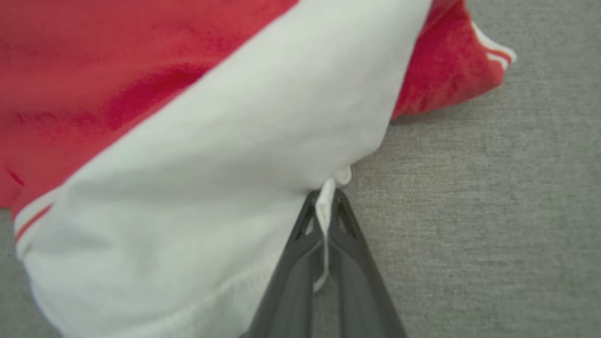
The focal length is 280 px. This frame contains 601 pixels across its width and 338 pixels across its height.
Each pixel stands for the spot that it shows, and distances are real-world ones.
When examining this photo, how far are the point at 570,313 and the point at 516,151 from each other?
0.183ft

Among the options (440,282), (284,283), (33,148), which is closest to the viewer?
(284,283)

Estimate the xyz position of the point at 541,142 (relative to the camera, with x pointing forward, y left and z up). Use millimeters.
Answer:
(99, -90, 10)

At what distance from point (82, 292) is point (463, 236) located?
117mm

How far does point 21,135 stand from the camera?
0.388 feet

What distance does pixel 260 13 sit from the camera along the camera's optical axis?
0.128 metres

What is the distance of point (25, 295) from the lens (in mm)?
106

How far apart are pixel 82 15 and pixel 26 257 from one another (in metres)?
0.109

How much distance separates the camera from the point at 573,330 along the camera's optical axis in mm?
77

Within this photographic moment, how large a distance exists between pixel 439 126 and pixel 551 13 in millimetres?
87

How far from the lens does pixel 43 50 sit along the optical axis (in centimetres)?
12.9

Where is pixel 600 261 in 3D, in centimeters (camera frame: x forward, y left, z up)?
(8.3, -9.8, -3.0)

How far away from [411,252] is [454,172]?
0.034 m

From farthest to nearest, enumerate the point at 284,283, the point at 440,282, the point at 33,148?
the point at 33,148 → the point at 440,282 → the point at 284,283

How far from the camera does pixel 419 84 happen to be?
0.307 ft

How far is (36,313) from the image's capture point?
0.103 meters

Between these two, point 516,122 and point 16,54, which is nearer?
point 516,122

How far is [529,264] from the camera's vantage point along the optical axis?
0.085 metres

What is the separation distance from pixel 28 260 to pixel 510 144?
0.544 feet

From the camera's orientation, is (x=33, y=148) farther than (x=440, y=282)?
Yes

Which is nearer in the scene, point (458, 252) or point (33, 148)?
point (458, 252)

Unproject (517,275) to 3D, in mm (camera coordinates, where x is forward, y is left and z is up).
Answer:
(85, -70, -34)

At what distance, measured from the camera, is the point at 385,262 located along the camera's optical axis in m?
0.091
